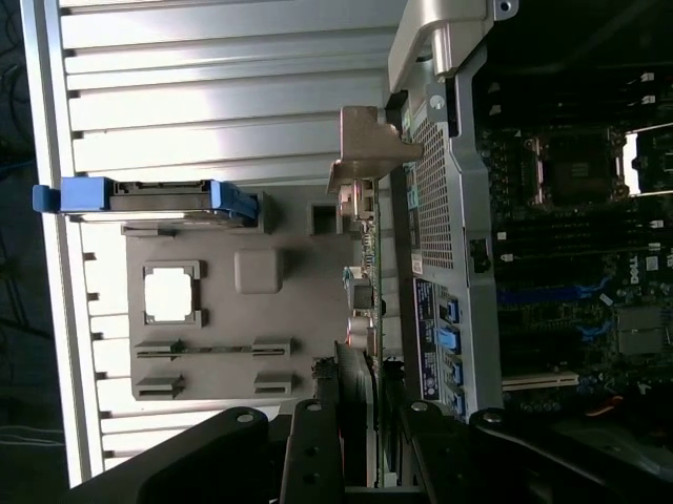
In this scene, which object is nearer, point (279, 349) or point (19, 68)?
point (279, 349)

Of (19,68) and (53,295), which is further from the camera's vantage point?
(19,68)

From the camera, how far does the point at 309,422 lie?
10.1cm

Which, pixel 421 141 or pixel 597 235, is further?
pixel 597 235

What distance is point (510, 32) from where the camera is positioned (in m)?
0.306

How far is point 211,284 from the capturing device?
40.3 centimetres

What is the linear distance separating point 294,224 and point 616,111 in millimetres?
324

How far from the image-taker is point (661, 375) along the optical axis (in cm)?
40.0

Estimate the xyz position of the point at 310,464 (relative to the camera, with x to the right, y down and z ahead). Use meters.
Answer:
(-0.005, 0.041, 0.081)

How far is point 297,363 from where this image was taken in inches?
16.02

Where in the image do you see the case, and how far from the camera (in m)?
(431, 210), 0.312 m

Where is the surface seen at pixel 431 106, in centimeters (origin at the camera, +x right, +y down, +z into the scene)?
(5.9, -9.3, 25.4)

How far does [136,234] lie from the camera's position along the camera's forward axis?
1.200ft

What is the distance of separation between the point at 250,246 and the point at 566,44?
0.323m

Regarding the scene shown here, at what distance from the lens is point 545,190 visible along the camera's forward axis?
389mm

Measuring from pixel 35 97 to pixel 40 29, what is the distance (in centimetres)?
6.7

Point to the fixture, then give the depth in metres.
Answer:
(232, 316), 0.405 metres

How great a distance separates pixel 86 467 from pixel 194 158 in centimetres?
33.2

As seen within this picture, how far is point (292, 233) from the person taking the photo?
0.404m
